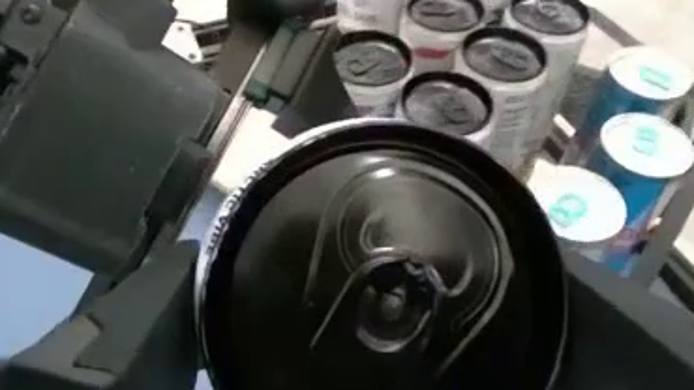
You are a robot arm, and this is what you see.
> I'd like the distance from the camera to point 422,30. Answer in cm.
39.0 cm
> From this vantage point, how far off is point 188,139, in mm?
164 mm
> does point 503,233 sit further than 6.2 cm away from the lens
yes
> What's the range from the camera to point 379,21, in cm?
48.9 cm
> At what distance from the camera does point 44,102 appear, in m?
0.145 m
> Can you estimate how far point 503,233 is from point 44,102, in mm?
115 mm
